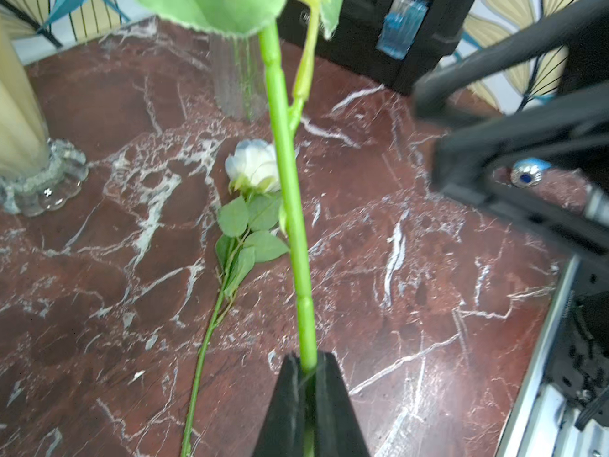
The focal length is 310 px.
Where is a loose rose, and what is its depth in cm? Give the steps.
Position in the image: (254, 164)
Edge pixels: (249, 140), (253, 189)
Size in the image = √((253 - 249)² + (189 - 140)²) = 49 px
Real size ≈ 5.3 cm
Distance = focal length × real size / size in the image = 310 × 5.3 / 49 = 33.5 cm
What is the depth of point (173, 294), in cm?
31.8
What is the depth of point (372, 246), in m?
0.39
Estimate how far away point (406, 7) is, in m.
0.42
